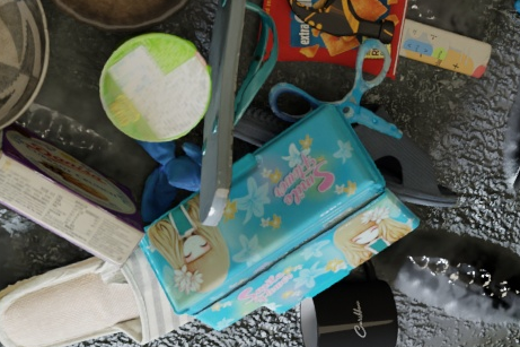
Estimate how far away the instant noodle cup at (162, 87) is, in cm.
96.0
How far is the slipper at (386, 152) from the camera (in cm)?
104.2
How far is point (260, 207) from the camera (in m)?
0.92
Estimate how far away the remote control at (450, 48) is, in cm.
108.4
